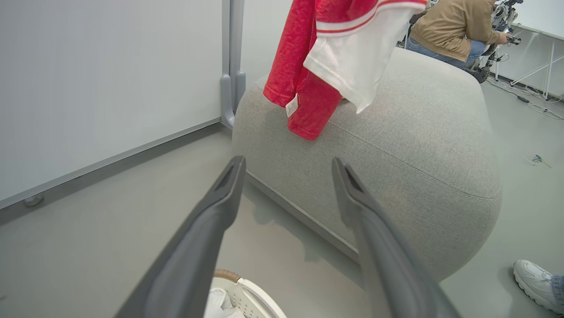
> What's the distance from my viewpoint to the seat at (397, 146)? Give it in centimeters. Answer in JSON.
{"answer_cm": 35.8}
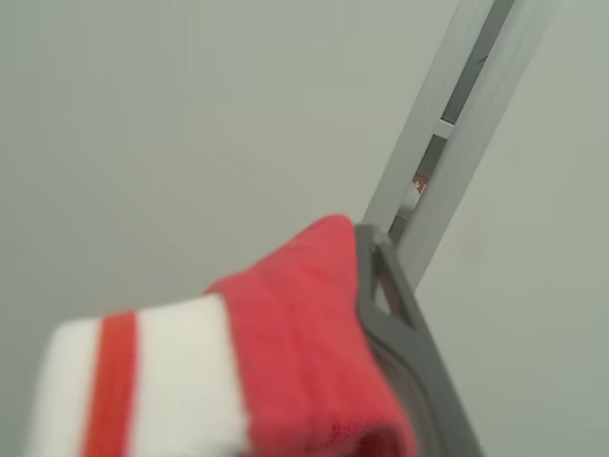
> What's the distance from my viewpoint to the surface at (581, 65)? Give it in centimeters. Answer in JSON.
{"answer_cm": 54.4}
